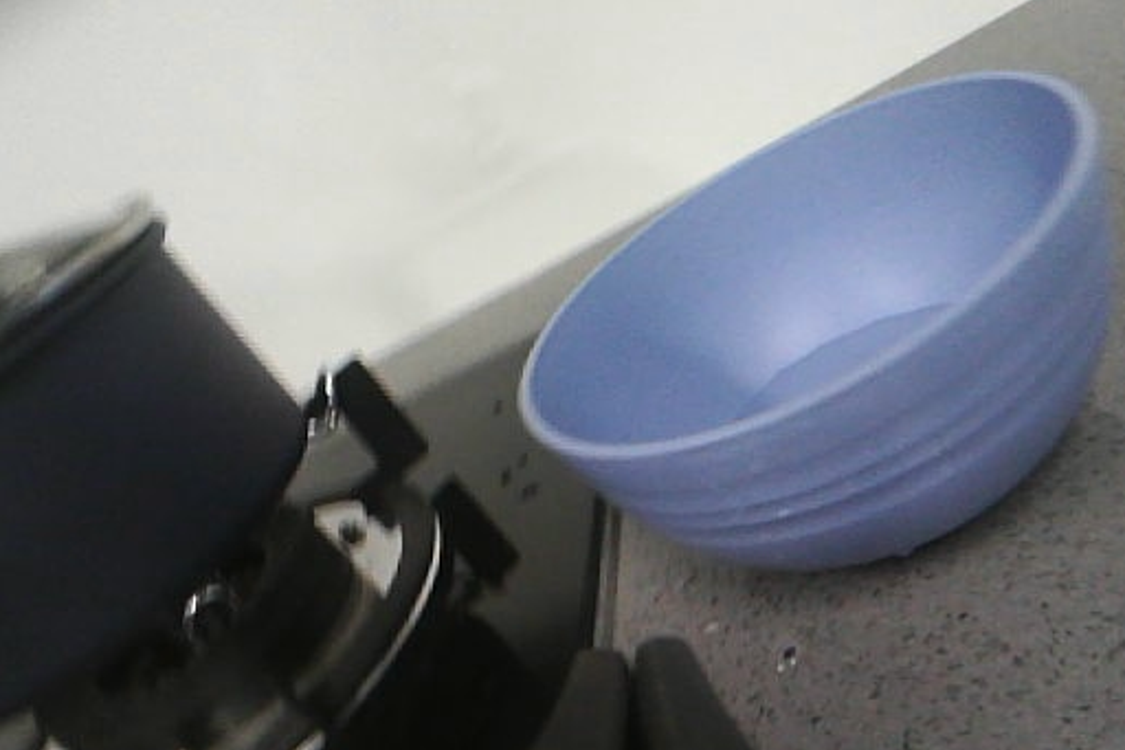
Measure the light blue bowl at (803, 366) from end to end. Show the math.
Physical size ~ 12.0 cm
Edge pixels: (598, 487), (1104, 198)
Apparent size = sqrt((1104 - 598)**2 + (487 - 198)**2) = 583 px
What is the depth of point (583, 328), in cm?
30.8
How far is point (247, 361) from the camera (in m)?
0.344
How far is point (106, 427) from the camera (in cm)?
28.8
